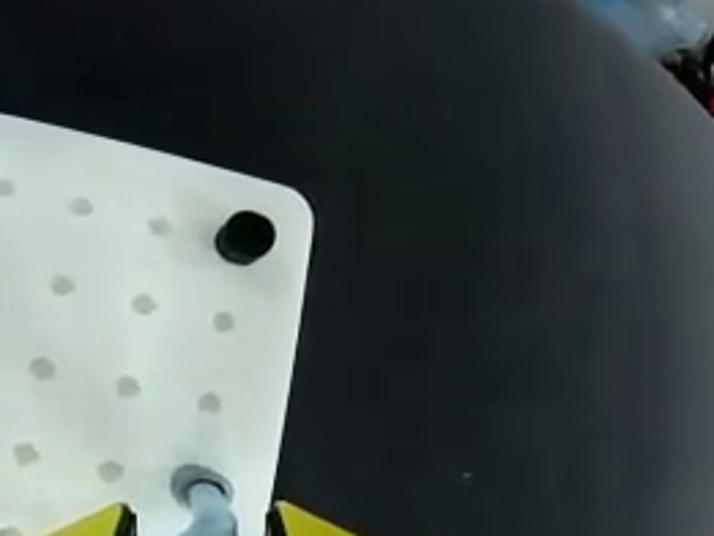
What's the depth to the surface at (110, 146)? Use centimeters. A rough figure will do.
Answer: Approx. 13 centimeters
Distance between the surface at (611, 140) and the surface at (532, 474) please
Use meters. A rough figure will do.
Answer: Approx. 0.16 meters
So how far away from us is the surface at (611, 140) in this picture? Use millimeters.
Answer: Approx. 254 millimeters
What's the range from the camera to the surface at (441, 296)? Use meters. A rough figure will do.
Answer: Approx. 0.18 meters
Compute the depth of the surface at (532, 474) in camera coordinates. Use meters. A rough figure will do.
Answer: Approx. 0.18 meters
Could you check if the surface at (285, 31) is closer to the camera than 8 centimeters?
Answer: No
